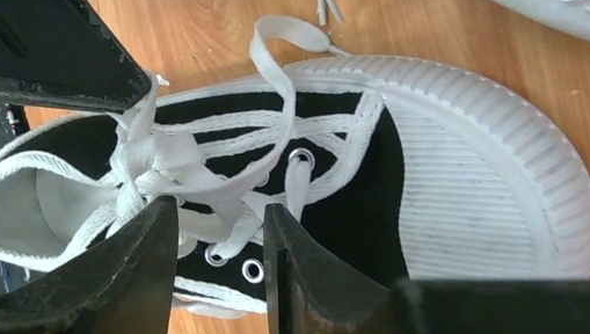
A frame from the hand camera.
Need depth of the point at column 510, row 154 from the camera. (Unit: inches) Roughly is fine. roughly 6 in
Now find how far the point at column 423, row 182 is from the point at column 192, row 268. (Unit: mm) roughly 84 mm
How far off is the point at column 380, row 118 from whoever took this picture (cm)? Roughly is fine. roughly 15 cm
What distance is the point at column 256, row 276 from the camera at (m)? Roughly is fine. roughly 0.17 m
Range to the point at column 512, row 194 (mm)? roughly 141 mm
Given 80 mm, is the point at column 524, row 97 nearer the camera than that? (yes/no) no
